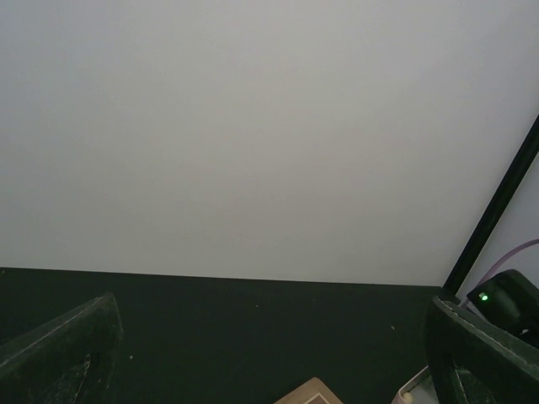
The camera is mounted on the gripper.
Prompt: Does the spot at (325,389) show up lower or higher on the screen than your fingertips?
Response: The spot at (325,389) is lower in the 2D image.

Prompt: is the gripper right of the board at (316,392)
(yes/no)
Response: no

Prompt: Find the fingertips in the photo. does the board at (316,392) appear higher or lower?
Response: In the photo, the board at (316,392) appears lower than the fingertips.

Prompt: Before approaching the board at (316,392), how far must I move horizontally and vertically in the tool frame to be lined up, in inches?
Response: Shift 2.4in to the right and 14.7in down.

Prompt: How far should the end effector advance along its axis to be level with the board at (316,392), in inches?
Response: That'd be 9.3in.

